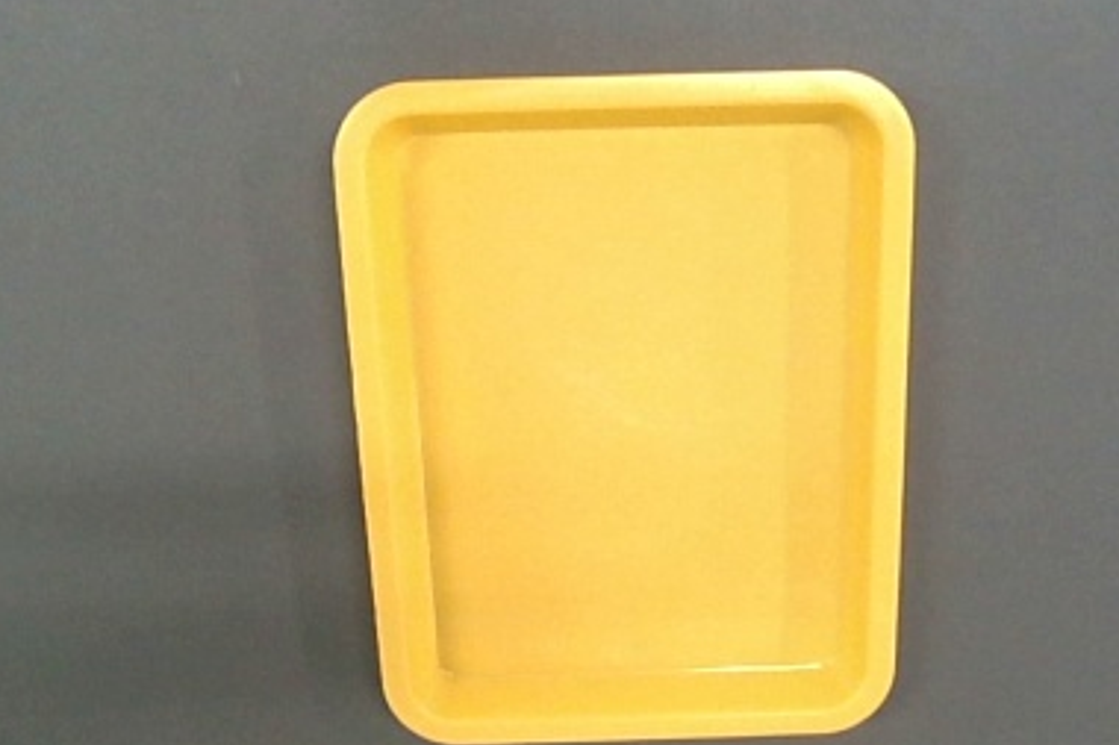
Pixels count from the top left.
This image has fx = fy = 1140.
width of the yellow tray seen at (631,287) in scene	10.5 inches
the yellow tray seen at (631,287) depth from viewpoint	22.1 inches
